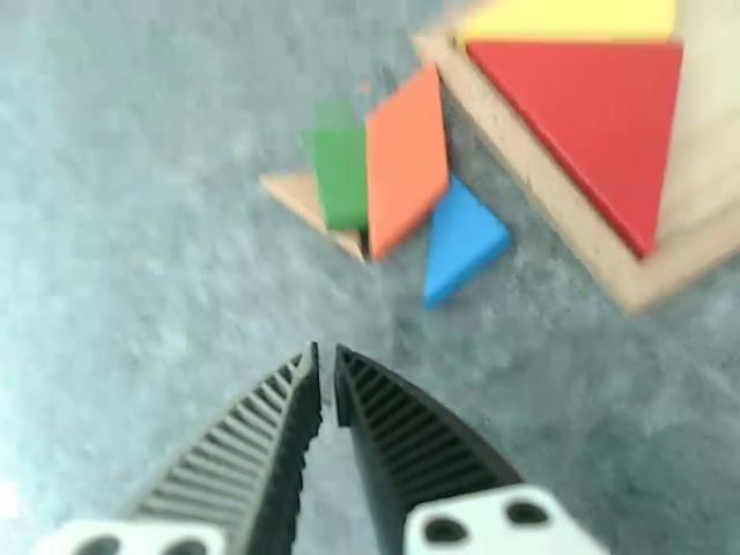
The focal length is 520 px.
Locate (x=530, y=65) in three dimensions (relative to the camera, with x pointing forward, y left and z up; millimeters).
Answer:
(161, -52, 63)

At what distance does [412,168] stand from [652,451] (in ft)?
0.331

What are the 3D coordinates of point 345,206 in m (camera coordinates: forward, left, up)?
(0.161, 0.004, 0.020)

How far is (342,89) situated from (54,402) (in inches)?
5.69

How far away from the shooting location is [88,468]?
0.170 meters

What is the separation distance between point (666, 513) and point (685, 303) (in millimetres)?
54

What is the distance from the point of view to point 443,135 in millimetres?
164

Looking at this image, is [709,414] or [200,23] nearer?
[709,414]

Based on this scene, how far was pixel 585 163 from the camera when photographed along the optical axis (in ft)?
0.488

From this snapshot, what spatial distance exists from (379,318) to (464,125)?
0.069m

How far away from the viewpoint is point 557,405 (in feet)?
0.465

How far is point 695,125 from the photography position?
149 mm

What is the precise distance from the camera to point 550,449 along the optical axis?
140 mm

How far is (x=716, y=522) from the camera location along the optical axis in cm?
12.8

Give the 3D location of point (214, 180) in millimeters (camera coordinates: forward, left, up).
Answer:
(181, 50, 31)

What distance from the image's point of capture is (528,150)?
0.158 m

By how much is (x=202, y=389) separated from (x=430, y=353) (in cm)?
7.2

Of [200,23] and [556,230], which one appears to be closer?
[556,230]

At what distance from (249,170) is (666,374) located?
5.47 inches

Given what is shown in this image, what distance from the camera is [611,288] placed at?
0.143 meters
